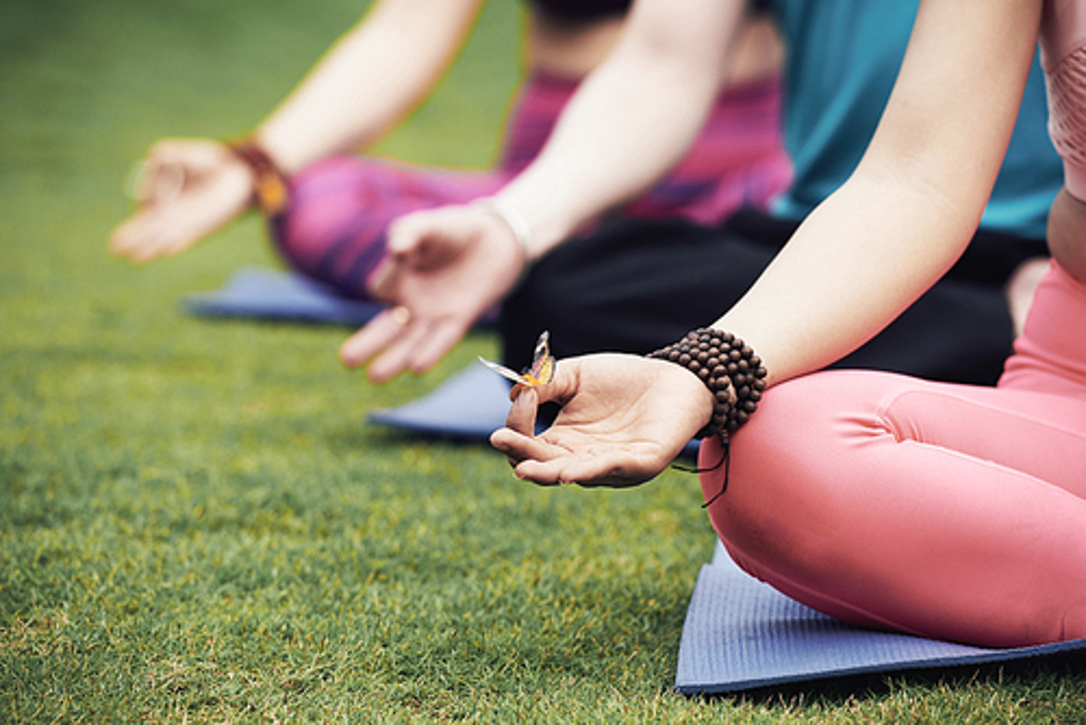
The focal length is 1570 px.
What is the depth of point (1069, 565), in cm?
95.2
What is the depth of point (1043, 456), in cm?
98.1
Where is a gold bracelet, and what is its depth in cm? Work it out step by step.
Pixel: (263, 176)
Edges: (242, 140), (283, 211)
Size in the image = sqrt((283 - 242)^2 + (211 - 140)^2) = 82 px
Real size: about 7.7 cm
Depth = focal length * real size / size in the image = 1570 * 7.7 / 82 = 147.4 cm
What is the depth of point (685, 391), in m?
0.90
